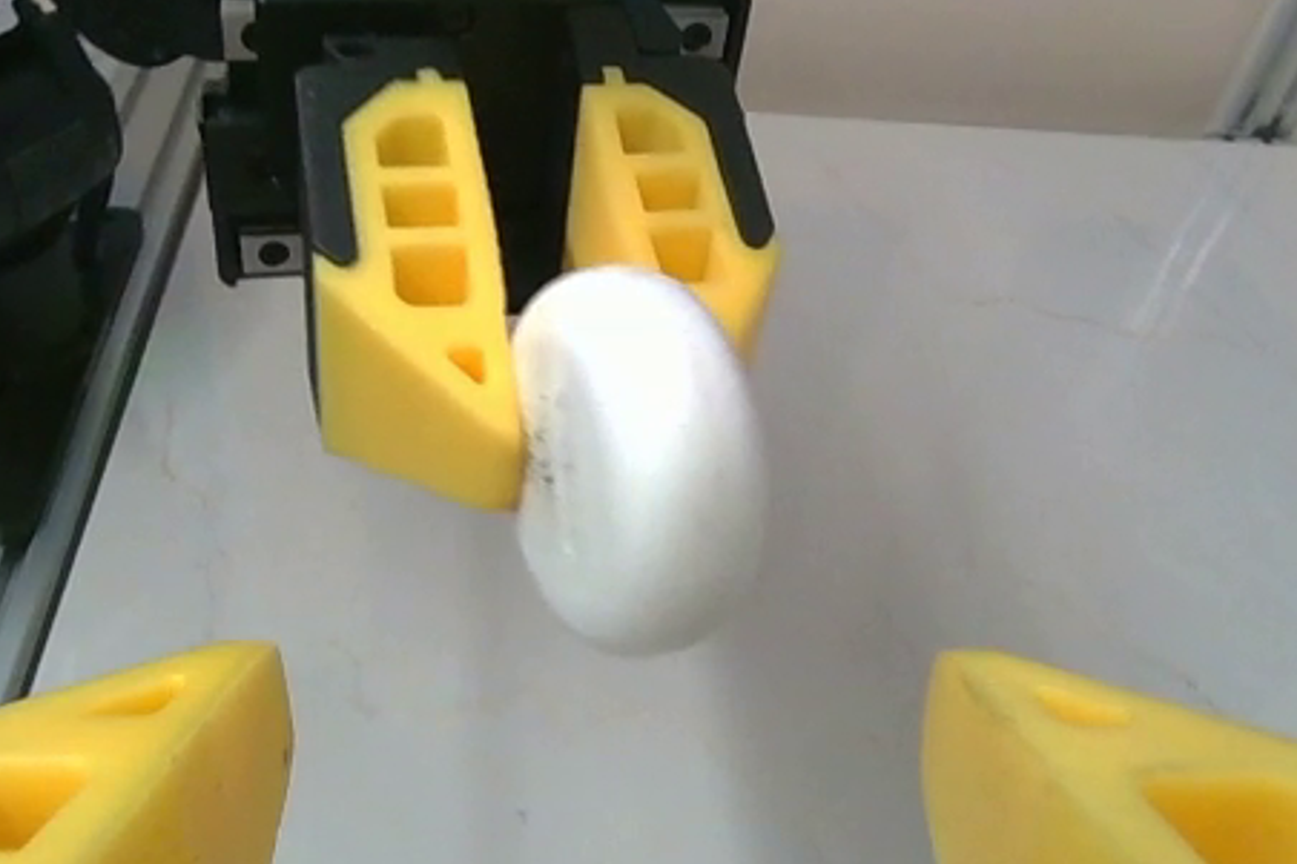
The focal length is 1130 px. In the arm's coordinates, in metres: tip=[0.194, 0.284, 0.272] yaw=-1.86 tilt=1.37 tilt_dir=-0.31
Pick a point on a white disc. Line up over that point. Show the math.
White disc: at (644, 498)
Where the gripper would land: below the image
Error right in the image ≈ 0.005 m
Error up in the image ≈ 0.031 m
Image right, in the arm's axes = (cos(yaw), sin(yaw)) = (cos(-1.86), sin(-1.86)) = (-0.285, -0.958)
Image up, in the arm's axes = (-sin(yaw), cos(yaw)) = (0.958, -0.285)
Move = error right · image right + error up · image up = 0.005 · (-0.285, -0.958) + 0.031 · (0.958, -0.285) = (0.028, -0.014) m
New position = tip + move = (0.194, 0.284) + (0.028, -0.014) = (0.222, 0.270) m
Distance to move = √(0.028² + (-0.014)²) = 0.031 m
Lined up to begin with (within 0.02 m)? 0.031 ≥ 0.02, so no
